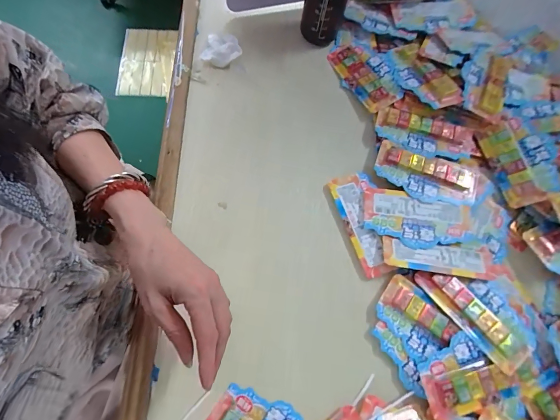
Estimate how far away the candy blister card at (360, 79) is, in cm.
50.6
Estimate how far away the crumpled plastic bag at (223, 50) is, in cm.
51.0
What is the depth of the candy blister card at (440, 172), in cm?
44.3
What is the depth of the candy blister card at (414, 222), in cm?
42.0
